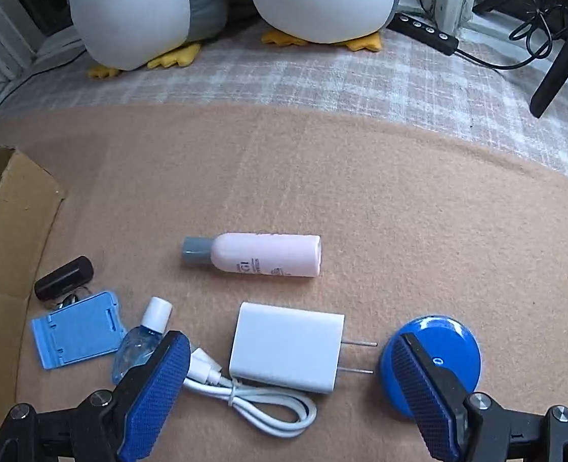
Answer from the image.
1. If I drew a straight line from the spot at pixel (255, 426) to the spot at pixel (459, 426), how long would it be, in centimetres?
My estimate is 9.8 centimetres.
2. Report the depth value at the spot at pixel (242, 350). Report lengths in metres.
It's 0.127 metres away.
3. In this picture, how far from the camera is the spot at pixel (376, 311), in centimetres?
Estimated at 14.7 centimetres.
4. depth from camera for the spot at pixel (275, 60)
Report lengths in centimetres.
Somewhere near 23.8 centimetres.
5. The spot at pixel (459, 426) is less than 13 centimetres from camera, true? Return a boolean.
true
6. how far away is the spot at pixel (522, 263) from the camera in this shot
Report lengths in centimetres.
It's 14.2 centimetres away.
